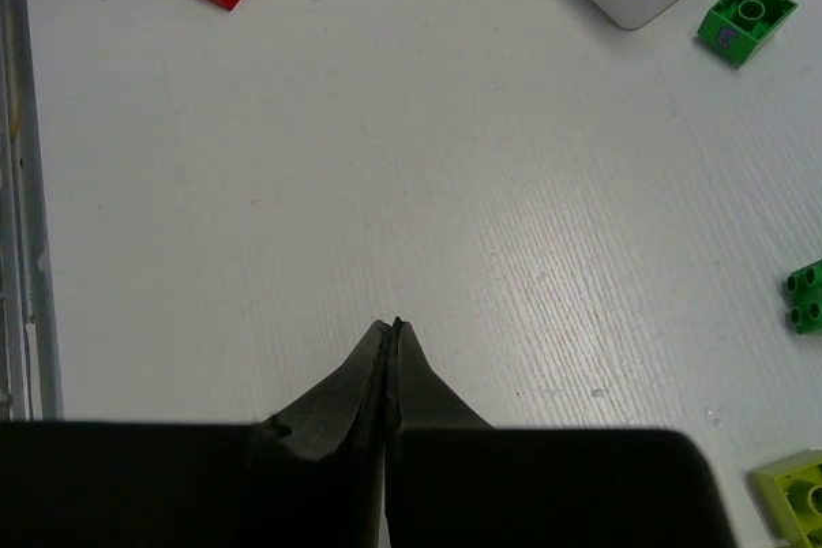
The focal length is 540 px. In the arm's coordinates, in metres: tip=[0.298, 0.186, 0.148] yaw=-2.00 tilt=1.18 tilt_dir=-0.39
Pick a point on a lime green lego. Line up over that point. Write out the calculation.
Lime green lego: at (806, 485)
Going straight down, the gripper lands at: (430, 380)
Offset right in the picture ≈ 0.164 m
Offset up in the picture ≈ -0.048 m
Picture right, in the arm's axes = (cos(yaw), sin(yaw)) = (cos(-2.00), sin(-2.00)) = (-0.416, -0.909)
Picture up, in the arm's axes = (-sin(yaw), cos(yaw)) = (0.909, -0.416)
Move = offset right * picture right + offset up * picture up = 0.164 * (-0.416, -0.909) + (-0.048) * (0.909, -0.416) = (-0.112, -0.129) m
New position = tip + move = (0.298, 0.186) + (-0.112, -0.129) = (0.186, 0.057) m
Distance to move = sqrt((-0.112)^2 + (-0.129)^2) = 0.171 m
Lined up already (within 0.02 m)? 0.171 >= 0.02, so no
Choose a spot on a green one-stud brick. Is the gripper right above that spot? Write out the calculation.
Green one-stud brick: at (746, 18)
Going straight down, the gripper lands at: (430, 380)
Offset right in the picture ≈ 0.172 m
Offset up in the picture ≈ 0.186 m
Picture right, in the arm's axes = (cos(yaw), sin(yaw)) = (cos(-2.00), sin(-2.00)) = (-0.416, -0.909)
Picture up, in the arm's axes = (-sin(yaw), cos(yaw)) = (0.909, -0.416)
Move = offset right * picture right + offset up * picture up = 0.172 * (-0.416, -0.909) + 0.186 * (0.909, -0.416) = (0.098, -0.234) m
New position = tip + move = (0.298, 0.186) + (0.098, -0.234) = (0.396, -0.048) m
Distance to move = sqrt(0.098^2 + (-0.234)^2) = 0.254 m
Lined up (within 0.02 m)? 0.254 >= 0.02, so no
